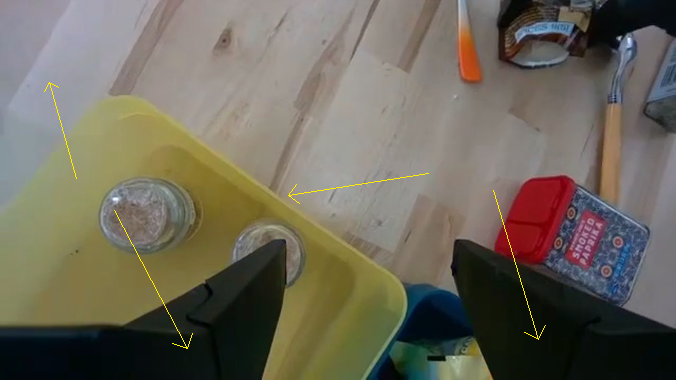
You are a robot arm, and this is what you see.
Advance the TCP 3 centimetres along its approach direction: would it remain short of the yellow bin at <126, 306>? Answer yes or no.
yes
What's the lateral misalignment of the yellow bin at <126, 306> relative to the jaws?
left 14.6 centimetres
